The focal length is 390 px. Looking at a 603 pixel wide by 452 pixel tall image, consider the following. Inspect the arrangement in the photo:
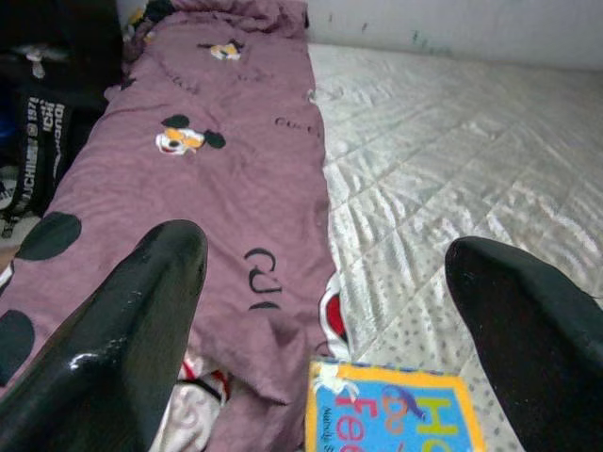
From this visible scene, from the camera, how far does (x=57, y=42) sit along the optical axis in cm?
89.9

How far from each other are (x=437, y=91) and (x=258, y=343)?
3.264 ft

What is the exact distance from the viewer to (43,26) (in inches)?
34.18

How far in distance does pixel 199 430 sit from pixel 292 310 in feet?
0.508

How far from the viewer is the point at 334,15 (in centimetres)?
123.0

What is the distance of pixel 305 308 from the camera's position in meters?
0.429

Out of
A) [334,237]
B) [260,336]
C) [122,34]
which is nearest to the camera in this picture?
[260,336]

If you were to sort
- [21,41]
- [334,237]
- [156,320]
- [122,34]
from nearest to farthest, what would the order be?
[156,320]
[334,237]
[21,41]
[122,34]

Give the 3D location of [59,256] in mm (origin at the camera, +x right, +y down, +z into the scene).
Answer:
(-291, 36, 458)

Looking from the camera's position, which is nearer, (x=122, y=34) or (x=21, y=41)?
(x=21, y=41)

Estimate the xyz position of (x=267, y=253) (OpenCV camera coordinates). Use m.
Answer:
(-0.047, 0.035, 0.492)

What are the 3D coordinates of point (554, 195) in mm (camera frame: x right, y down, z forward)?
(487, -60, 741)

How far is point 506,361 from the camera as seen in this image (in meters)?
0.076

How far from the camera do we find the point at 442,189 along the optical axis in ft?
2.322

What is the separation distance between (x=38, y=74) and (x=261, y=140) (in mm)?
643

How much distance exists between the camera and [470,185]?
0.730 meters

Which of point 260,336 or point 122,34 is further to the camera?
point 122,34

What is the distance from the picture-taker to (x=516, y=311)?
0.072 m

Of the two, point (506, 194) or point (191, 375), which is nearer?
point (191, 375)

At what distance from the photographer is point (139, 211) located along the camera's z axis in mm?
534

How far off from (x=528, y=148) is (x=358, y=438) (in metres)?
0.796

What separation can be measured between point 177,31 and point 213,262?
0.861 meters

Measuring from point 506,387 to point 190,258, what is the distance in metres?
0.072
